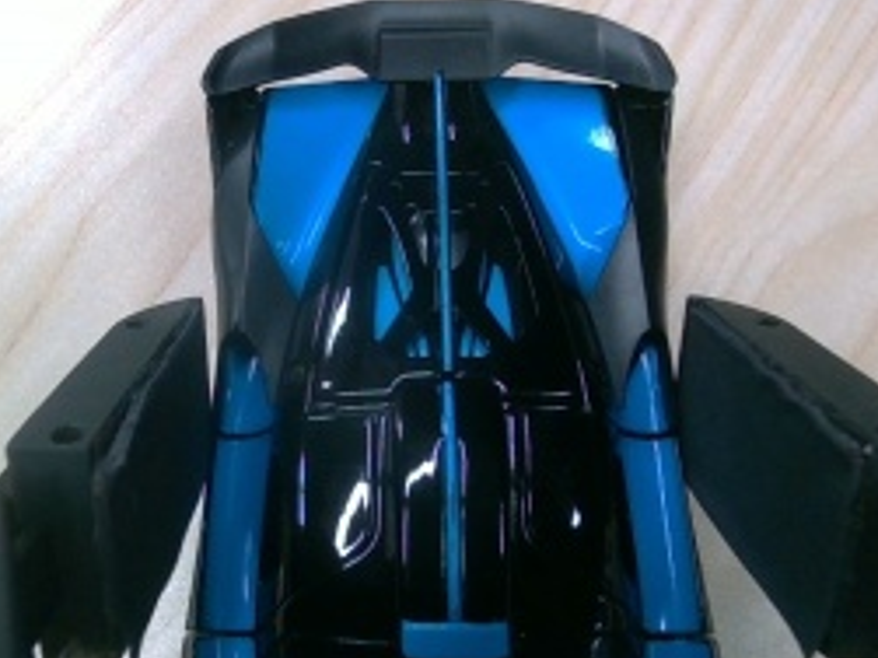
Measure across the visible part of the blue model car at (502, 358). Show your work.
Actual size ≈ 5.3 cm
Edges: (218, 358), (666, 358)
Size in the image = 666 - 218 = 448 px
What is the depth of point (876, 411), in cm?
6.7
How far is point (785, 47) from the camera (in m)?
0.149
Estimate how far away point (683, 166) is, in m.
0.141
